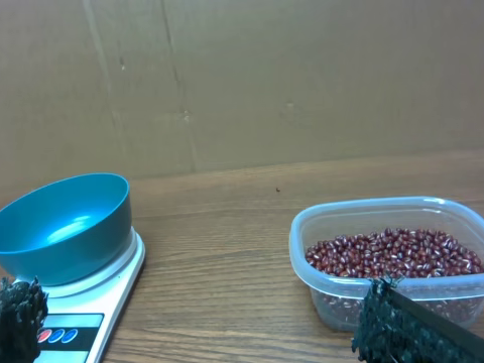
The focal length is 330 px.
Question: If I flick the white scale near (86, 301) sideways toward whichever left-or-right border of the image is closest, does it go left or right?
1: right 2: left
Answer: 2: left

Question: If one sentence says the white scale near (86, 301) is not left of centre and another says the white scale near (86, 301) is not right of centre, which sentence is correct, the second or the first?
1: the first 2: the second
Answer: 2: the second

